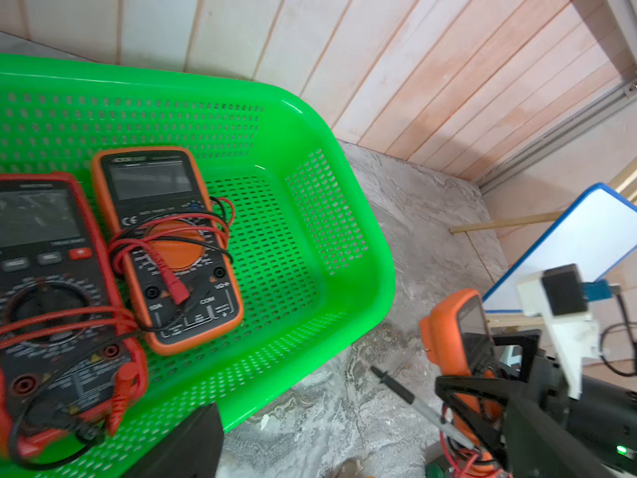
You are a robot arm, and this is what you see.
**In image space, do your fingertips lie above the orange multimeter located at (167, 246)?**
no

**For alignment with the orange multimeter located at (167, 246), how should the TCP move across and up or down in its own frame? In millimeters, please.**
162 mm to the left / 28 mm down

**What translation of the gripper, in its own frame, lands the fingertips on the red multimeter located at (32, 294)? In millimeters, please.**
205 mm to the left / 23 mm down / 92 mm forward

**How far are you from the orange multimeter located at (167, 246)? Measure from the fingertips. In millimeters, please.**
229 mm

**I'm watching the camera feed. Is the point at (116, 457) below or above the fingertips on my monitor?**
below

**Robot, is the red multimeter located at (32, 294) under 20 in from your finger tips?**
yes

